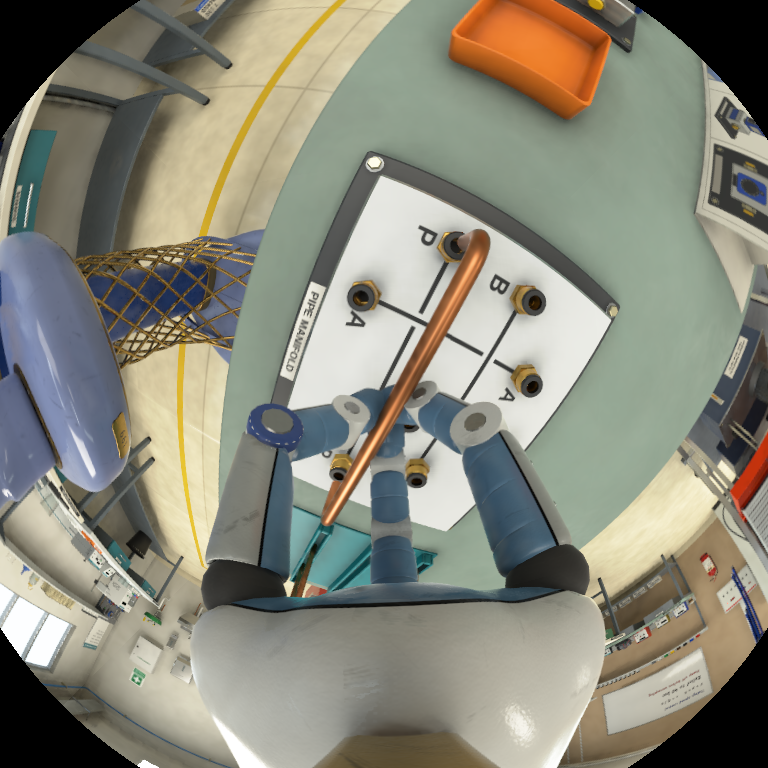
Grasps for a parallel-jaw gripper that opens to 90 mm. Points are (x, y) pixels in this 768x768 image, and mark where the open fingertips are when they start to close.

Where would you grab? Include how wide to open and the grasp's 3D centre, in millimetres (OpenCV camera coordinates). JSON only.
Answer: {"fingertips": [[348, 269], [386, 321]], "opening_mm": 39, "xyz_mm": [-10, -53, 158]}

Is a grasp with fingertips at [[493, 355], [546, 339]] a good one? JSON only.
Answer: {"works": false, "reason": "misses"}

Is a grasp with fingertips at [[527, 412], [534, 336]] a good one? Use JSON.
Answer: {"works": true}

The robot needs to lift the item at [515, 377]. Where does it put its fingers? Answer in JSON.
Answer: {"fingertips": [[501, 396], [544, 355]]}

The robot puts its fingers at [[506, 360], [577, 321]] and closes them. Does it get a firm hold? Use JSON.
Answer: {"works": false, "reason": "misses"}

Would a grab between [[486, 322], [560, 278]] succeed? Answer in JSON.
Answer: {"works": true}

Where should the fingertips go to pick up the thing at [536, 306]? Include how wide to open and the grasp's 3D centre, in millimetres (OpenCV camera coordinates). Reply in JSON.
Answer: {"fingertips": [[515, 328], [533, 266]], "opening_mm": 41, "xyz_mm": [87, -53, 149]}

